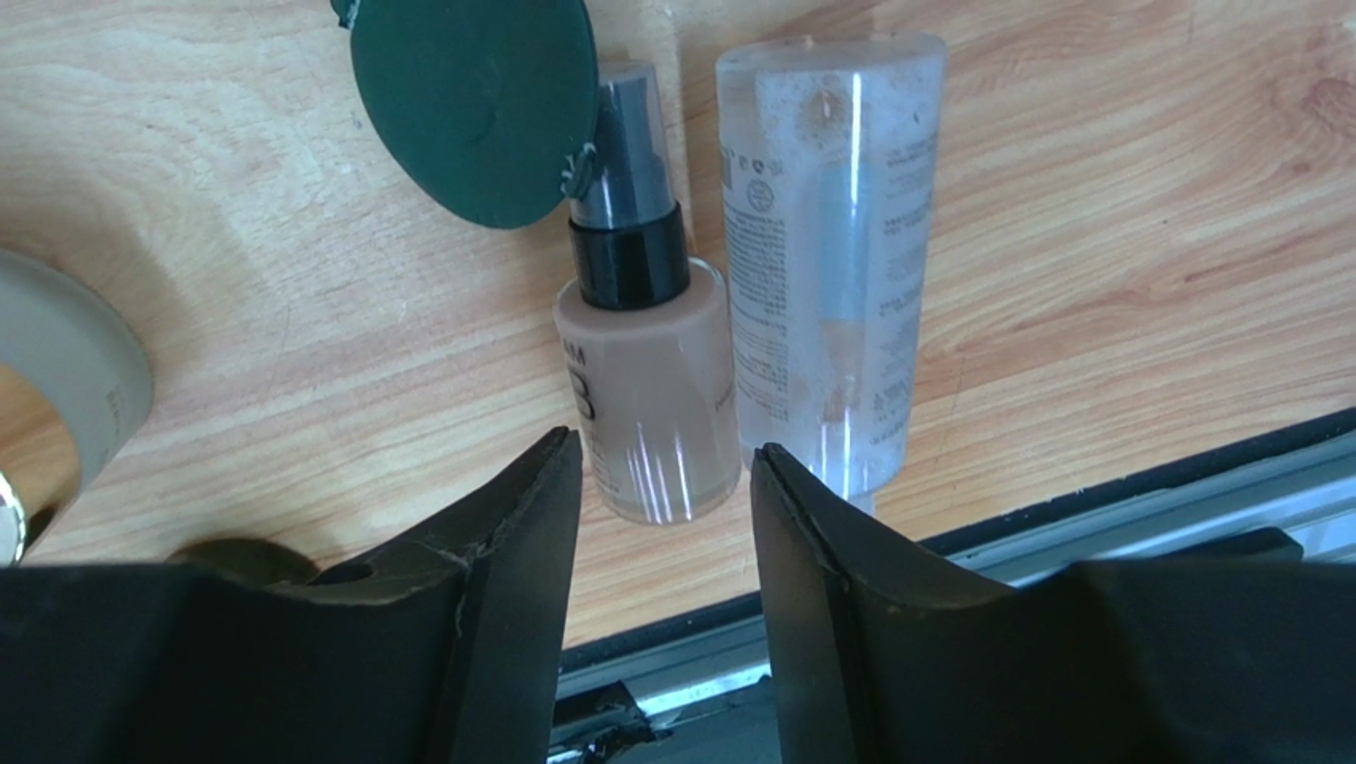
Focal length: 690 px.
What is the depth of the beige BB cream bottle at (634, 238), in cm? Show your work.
True size ~ 9.5 cm
Edges: (617, 64), (662, 524)
Size in the image = sqrt((662 - 617)**2 + (524 - 64)**2) = 462 px
Distance = focal length * true size / size in the image = 690 * 9.5 / 462 = 14.2 cm
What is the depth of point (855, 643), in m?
0.063
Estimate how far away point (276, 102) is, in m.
0.132
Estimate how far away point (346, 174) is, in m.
0.140
